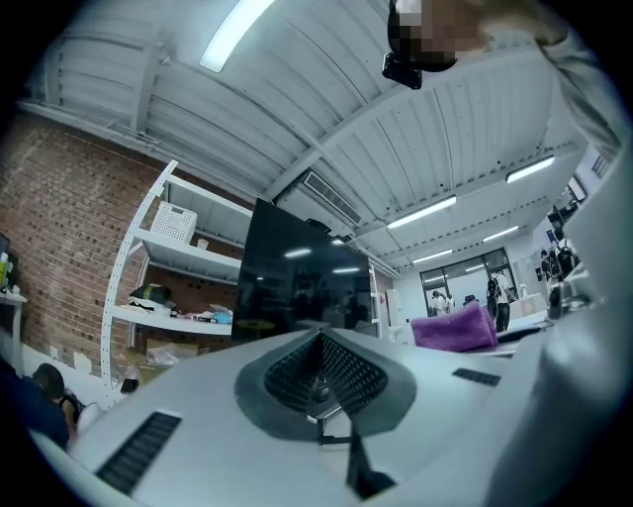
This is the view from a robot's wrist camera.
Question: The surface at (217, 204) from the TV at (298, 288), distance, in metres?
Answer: 0.86

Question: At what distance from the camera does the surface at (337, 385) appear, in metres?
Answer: 0.08

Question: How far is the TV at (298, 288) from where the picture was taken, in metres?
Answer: 0.81

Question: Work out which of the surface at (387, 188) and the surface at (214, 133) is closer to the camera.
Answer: surface at (214, 133)

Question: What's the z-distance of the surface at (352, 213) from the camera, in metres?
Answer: 2.33

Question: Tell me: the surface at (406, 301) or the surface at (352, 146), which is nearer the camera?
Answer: surface at (352, 146)

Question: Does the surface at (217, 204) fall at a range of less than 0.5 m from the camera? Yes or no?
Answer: no

